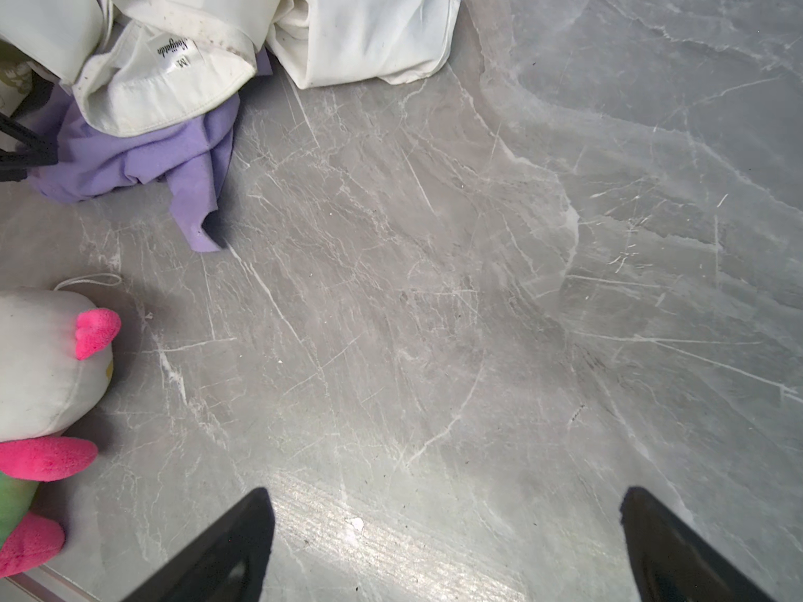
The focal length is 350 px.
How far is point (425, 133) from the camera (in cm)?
30.9
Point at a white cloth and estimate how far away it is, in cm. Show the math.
Position in the image: (334, 42)
Opposite edges: (267, 44), (450, 44)
Size in the image = 450 - 267 = 183 px
Physical size ≈ 15.7 cm
Distance = focal length × physical size / size in the image = 350 × 15.7 / 183 = 30.0 cm
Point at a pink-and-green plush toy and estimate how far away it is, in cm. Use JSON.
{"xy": [34, 356], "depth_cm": 24.9}
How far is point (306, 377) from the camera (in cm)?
28.1
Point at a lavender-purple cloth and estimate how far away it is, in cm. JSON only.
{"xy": [104, 162], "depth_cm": 31.3}
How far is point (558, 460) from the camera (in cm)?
24.0
